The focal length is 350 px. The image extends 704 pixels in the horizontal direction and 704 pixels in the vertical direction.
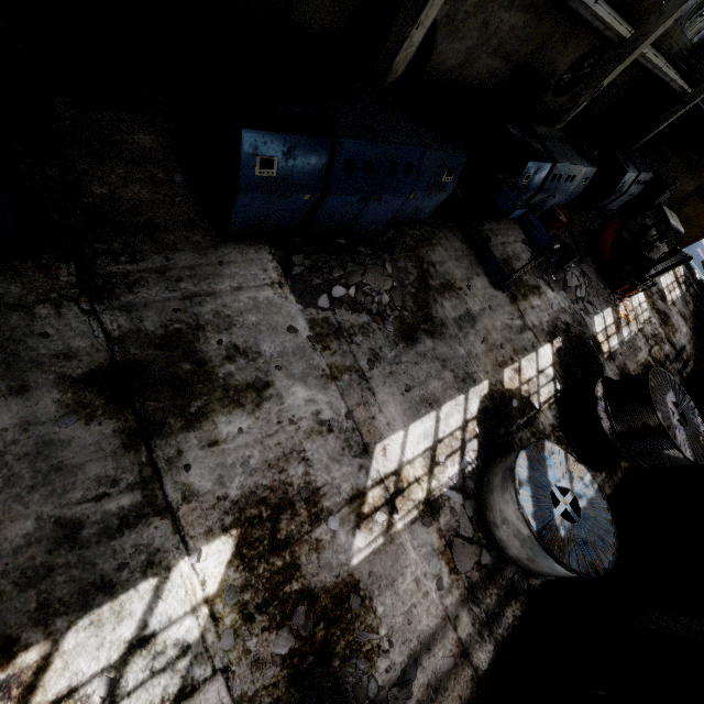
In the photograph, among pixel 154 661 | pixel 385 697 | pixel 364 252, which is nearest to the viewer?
pixel 154 661

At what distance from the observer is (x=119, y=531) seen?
3750mm

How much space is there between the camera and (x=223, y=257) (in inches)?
223

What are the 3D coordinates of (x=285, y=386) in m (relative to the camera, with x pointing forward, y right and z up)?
(5.32, -1.01, -0.52)

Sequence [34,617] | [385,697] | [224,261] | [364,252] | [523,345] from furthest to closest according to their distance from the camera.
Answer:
[523,345], [364,252], [224,261], [385,697], [34,617]

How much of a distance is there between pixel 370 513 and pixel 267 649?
1.98 m

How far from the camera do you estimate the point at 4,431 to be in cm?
362

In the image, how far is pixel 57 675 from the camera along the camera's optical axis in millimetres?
3166

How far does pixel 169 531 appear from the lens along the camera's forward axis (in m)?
3.96

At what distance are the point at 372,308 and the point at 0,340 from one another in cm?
519

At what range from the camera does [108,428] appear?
4.05m

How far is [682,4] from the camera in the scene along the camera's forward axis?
9906 millimetres

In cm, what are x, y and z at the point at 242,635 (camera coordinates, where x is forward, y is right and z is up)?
(392, -122, -315)

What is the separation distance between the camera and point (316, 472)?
198 inches

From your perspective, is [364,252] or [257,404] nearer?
[257,404]

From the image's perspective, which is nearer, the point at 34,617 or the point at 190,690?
the point at 34,617

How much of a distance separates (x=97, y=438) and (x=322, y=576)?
321cm

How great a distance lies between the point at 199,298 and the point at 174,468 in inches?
94.1

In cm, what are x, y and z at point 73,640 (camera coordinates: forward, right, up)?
(329, -261, -270)

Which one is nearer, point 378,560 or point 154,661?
point 154,661

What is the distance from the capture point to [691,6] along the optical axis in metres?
15.2

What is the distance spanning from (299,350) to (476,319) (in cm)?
470

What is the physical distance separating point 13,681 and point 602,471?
405 inches
